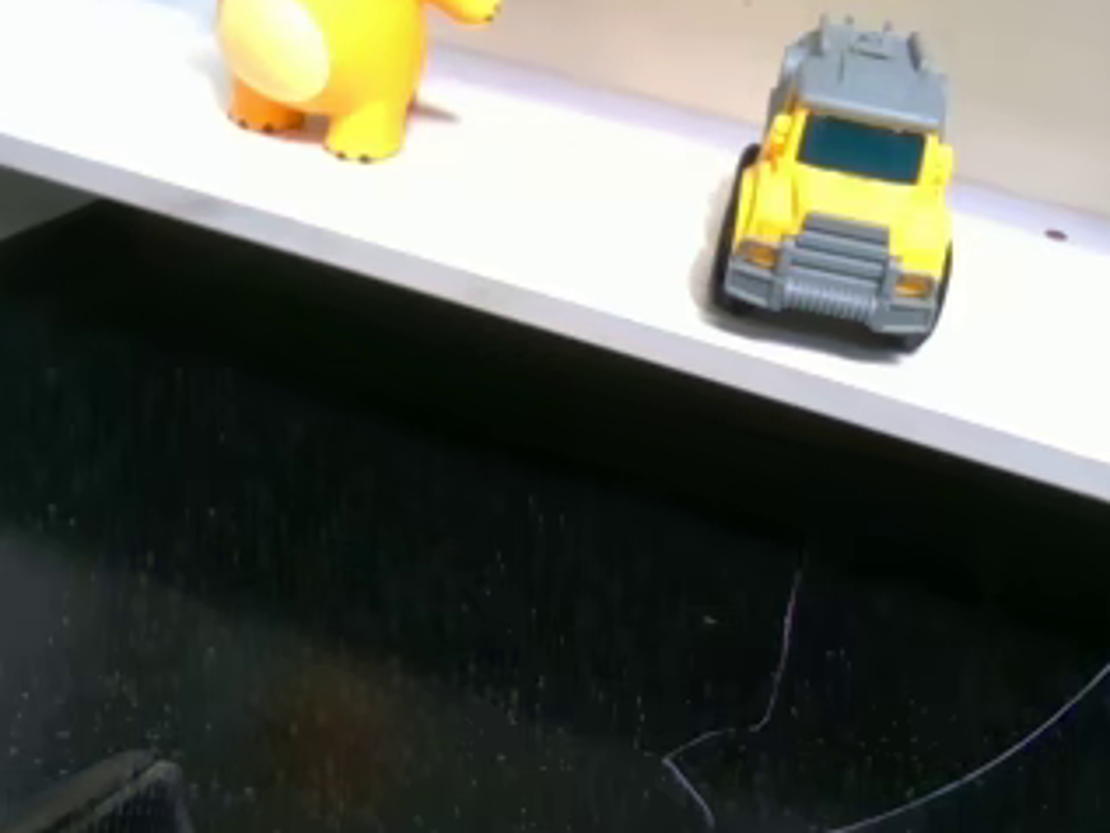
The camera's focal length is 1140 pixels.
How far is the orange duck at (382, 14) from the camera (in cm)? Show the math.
True size ≈ 8.7 cm
Endpoints: (218, 14), (498, 14)
Size in pixels = 498 − 218 = 280 px
Depth = focal length × true size ÷ size in pixels = 1140 × 8.7 ÷ 280 = 35.4 cm
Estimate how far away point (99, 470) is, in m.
0.37
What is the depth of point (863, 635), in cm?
36.0
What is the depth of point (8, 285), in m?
0.46
